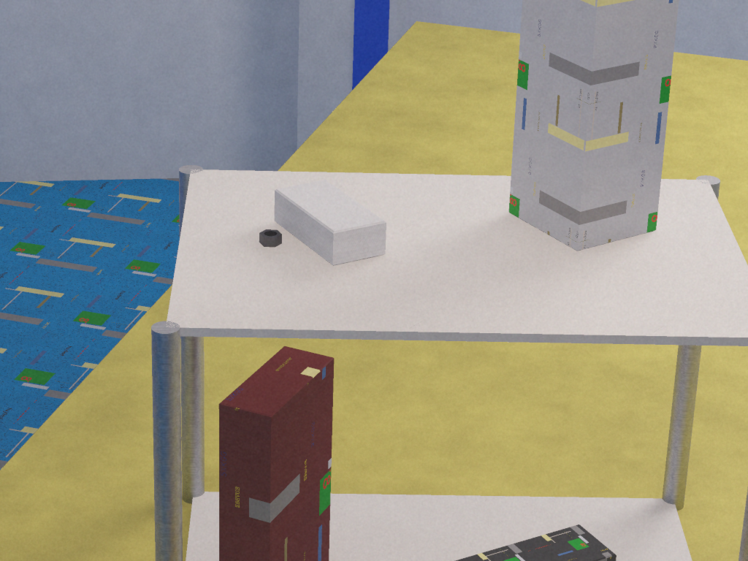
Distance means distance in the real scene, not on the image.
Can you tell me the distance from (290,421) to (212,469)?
0.840 feet

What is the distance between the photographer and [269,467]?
4.248ft

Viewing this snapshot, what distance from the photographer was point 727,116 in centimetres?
230.7

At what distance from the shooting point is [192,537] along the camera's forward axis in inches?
57.03

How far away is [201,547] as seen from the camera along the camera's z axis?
143.8cm

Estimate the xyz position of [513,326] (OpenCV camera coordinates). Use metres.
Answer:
(0.083, 0.027, 1.188)

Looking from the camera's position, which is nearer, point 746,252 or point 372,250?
point 372,250

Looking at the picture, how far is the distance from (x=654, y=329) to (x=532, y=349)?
22.20 inches

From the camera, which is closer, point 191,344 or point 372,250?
point 372,250

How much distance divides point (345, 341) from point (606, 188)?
0.52m

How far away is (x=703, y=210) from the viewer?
4.456ft

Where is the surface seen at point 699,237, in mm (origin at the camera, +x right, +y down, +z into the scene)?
(214, -29, 1317)

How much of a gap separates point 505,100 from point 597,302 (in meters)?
1.13

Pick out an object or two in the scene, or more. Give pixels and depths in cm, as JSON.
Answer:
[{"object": "nut", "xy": [270, 238], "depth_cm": 127.8}]

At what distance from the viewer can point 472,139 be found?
87.19 inches

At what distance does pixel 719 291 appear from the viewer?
124.2 cm

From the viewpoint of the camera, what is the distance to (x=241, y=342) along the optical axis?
1.75m

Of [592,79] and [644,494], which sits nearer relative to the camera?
[592,79]
